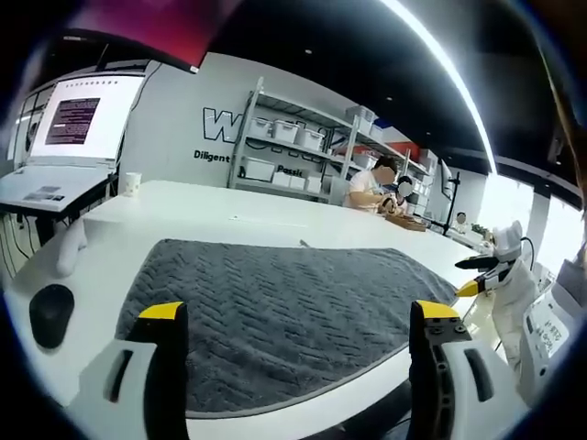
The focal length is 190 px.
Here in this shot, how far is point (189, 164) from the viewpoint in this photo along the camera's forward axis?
235.4 cm

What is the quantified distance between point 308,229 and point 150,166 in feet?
8.451

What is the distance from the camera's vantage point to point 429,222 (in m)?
1.892

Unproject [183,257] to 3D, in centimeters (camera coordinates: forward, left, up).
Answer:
(29.3, 19.8, -6.5)

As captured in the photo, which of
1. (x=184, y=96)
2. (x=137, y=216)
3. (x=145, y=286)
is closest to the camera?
(x=145, y=286)

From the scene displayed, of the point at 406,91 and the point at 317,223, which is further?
the point at 406,91

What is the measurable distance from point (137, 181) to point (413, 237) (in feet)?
4.565

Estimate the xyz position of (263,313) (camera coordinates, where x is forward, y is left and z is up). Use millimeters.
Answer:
(225, 43, -120)

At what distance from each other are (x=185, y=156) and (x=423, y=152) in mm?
5491

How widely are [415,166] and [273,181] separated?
327.2cm

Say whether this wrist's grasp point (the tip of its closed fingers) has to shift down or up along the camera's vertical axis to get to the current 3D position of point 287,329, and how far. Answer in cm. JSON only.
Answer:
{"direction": "down", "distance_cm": 8.2}

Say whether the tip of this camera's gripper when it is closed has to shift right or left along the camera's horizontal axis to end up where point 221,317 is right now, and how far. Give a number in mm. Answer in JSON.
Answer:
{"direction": "left", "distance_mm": 87}

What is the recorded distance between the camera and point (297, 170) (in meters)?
3.161

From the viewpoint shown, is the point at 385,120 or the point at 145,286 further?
the point at 385,120

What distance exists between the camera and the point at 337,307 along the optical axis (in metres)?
0.272

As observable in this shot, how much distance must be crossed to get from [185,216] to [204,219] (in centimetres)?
6.0

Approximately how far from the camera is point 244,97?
2.397 metres

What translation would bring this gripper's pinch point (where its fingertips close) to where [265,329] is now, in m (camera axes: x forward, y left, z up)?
(0.075, 0.035, -0.078)

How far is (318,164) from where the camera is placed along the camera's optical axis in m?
3.302

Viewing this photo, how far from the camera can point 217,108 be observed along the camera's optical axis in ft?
7.497

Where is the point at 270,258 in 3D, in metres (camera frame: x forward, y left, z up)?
(0.380, 0.055, -0.078)

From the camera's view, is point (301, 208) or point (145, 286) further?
point (301, 208)

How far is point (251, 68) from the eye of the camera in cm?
225.7

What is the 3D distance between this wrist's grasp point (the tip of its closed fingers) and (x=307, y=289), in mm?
194

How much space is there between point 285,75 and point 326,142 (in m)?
1.388

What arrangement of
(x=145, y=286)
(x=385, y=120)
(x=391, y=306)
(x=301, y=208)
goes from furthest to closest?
(x=385, y=120) → (x=301, y=208) → (x=391, y=306) → (x=145, y=286)

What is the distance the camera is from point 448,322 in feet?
0.223
